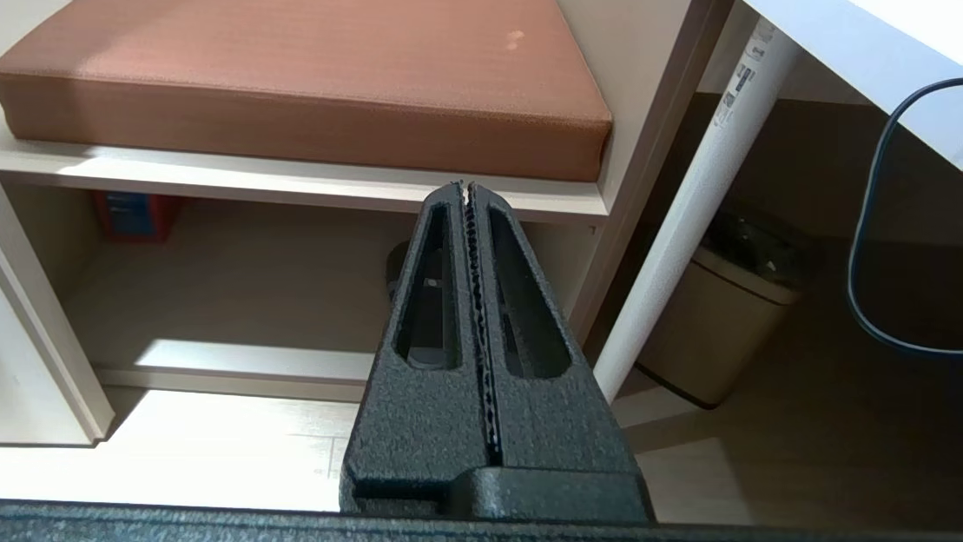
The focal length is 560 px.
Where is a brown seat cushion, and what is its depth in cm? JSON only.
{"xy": [302, 46], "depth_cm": 66.7}
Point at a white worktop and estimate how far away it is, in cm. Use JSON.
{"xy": [832, 13], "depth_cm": 29.7}
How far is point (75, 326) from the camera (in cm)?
87.7
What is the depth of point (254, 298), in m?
0.94
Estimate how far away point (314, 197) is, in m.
0.61
